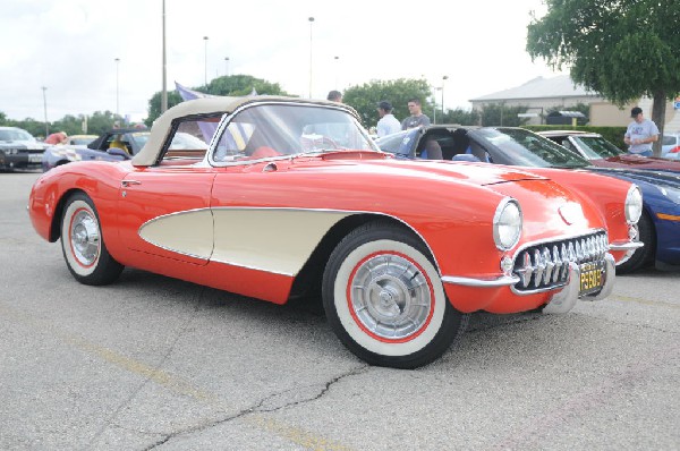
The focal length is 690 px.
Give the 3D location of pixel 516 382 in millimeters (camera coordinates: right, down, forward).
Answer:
(804, 716, 3160)

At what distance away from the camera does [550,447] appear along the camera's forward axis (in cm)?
249

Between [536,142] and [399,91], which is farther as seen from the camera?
[399,91]

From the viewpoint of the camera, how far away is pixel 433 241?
3164 mm

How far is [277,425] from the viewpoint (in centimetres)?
270

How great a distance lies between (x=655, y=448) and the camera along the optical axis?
2.48 meters

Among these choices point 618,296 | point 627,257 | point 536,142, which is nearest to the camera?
point 627,257

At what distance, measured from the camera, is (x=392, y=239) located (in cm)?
333

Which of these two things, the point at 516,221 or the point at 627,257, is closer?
the point at 516,221

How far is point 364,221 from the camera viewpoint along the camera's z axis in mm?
3533

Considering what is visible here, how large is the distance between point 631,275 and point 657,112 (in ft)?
47.8

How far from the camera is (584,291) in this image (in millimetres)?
3490

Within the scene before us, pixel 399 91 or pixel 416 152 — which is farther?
pixel 399 91

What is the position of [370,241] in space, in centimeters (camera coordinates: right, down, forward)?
(15, 8, 340)

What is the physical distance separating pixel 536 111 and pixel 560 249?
234 feet

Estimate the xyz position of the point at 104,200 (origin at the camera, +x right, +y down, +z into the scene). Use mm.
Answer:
(-1662, -180, 4895)

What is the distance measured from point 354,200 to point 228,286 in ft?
3.65

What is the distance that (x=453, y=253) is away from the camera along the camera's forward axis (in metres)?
3.12

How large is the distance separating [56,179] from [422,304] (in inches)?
135

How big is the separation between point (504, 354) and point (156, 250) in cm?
229

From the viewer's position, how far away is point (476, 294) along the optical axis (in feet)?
10.1

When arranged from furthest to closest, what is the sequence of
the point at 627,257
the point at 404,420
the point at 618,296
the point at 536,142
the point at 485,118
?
the point at 485,118, the point at 536,142, the point at 618,296, the point at 627,257, the point at 404,420

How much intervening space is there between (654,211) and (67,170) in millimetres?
4797
